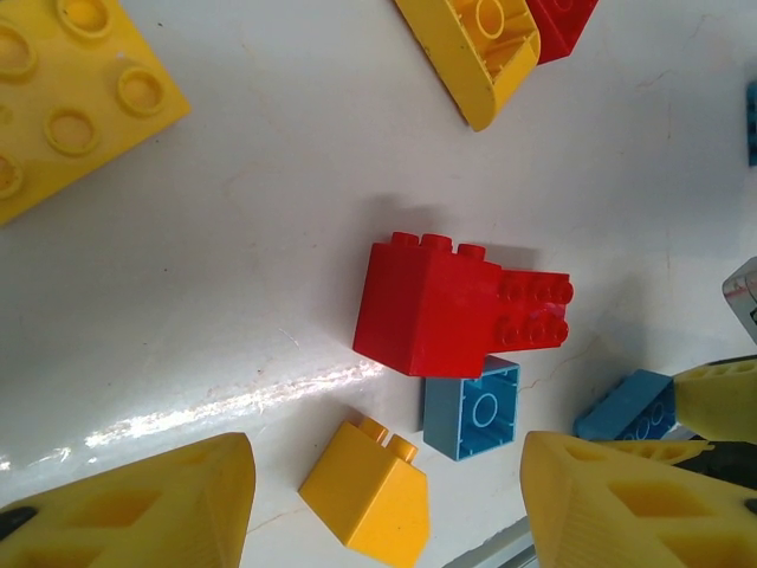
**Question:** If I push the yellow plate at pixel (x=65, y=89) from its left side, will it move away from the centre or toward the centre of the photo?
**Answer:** toward the centre

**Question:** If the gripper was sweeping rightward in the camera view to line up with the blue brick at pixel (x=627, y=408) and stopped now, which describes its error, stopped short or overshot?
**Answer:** stopped short

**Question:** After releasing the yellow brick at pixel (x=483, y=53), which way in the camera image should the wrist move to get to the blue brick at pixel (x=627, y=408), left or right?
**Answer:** right

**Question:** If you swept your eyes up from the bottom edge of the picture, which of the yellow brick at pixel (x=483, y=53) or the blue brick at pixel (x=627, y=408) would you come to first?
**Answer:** the blue brick

